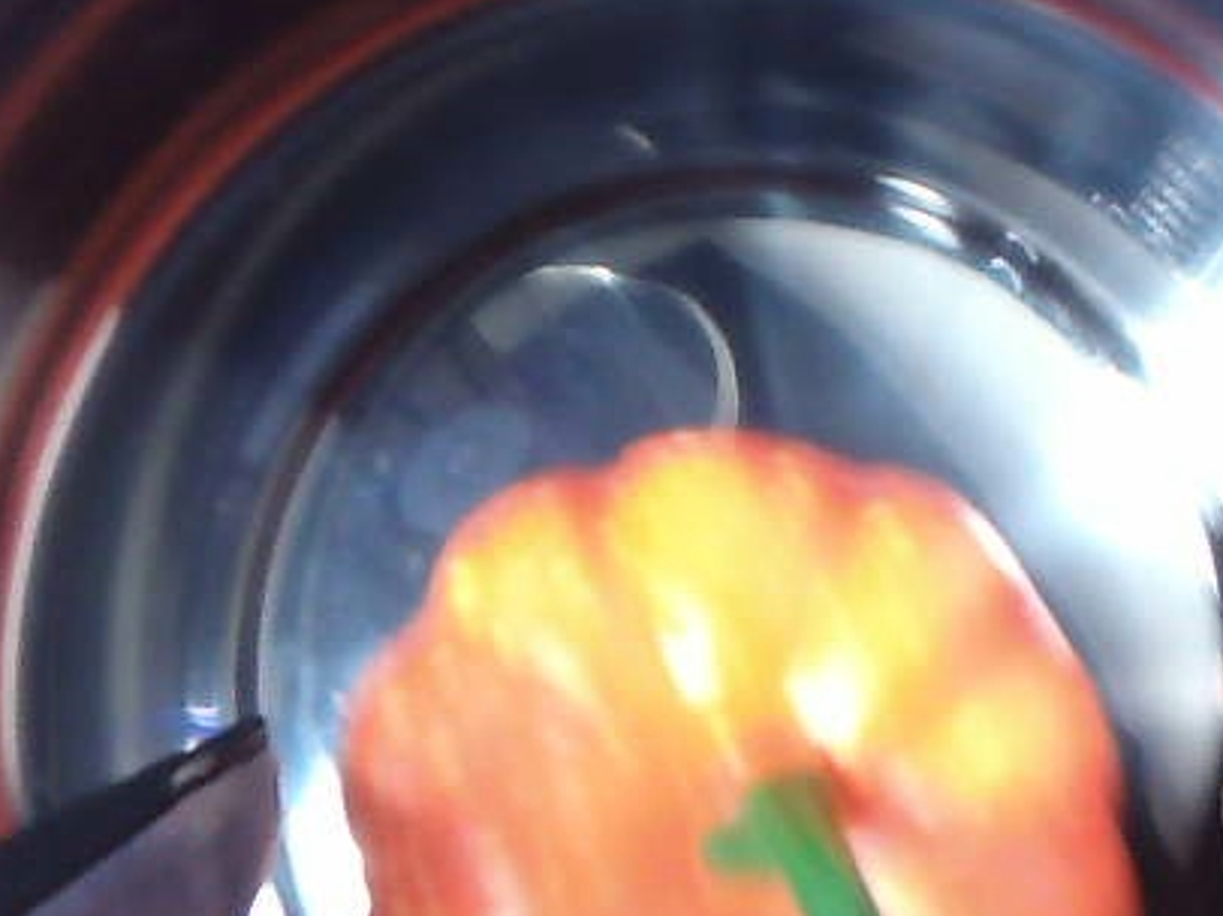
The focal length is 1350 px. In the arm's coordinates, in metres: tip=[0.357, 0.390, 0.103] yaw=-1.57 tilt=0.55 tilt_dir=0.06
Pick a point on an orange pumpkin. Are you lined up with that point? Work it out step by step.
Orange pumpkin: pixel (691, 649)
Going straight down, the gripper lands at: (758, 755)
Gap right in the image ≈ -0.005 m
Gap up in the image ≈ 0.008 m
Image right, in the arm's axes = (cos(yaw), sin(yaw)) = (cos(-1.57), sin(-1.57)) = (0.001, -1.000)
Image up, in the arm's axes = (-sin(yaw), cos(yaw)) = (1.000, 0.001)
Move = gap right × image right + gap up × image up = -0.005 × (0.001, -1.000) + 0.008 × (1.000, 0.001) = (0.008, 0.005) m
Goal = tip + move = (0.357, 0.390) + (0.008, 0.005) = (0.365, 0.395) m
Length of the move = √(0.008² + 0.005²) = 0.009 m
Lined up (within 0.02 m)? 0.009 < 0.02, so yes
